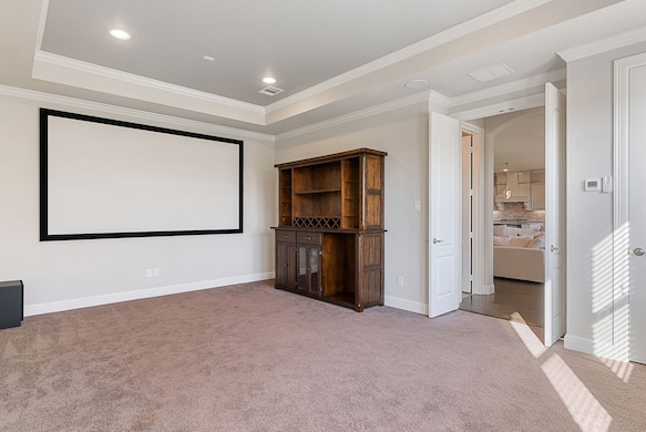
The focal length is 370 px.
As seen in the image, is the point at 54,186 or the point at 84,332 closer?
the point at 84,332

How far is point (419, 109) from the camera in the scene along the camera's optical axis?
175 inches

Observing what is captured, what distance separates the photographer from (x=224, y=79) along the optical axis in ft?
14.9

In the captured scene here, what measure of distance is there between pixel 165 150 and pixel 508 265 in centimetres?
609

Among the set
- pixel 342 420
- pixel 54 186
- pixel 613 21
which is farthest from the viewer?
pixel 54 186

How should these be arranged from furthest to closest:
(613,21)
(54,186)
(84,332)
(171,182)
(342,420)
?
(171,182)
(54,186)
(84,332)
(613,21)
(342,420)

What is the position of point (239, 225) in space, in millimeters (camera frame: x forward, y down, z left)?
(6125, 159, 1377)

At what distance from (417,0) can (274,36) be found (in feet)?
4.29

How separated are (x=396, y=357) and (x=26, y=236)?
429cm

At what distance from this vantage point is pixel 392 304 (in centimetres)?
471

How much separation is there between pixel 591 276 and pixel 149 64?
15.7 feet

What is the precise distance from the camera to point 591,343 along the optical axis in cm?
305

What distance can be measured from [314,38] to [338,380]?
298cm

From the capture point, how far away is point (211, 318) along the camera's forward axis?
4.10 metres

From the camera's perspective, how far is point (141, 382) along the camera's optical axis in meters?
2.54

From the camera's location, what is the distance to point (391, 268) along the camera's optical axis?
4762 mm

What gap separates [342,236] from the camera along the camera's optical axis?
5.25m

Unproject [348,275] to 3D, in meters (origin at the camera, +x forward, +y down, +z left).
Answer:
(5.30, 0.85, -0.37)

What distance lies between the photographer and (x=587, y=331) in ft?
10.1

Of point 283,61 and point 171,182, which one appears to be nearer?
point 283,61

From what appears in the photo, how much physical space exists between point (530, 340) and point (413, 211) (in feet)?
6.03

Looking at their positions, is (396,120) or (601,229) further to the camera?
(396,120)

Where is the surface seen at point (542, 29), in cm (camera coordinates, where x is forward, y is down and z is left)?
(281, -140, -165)
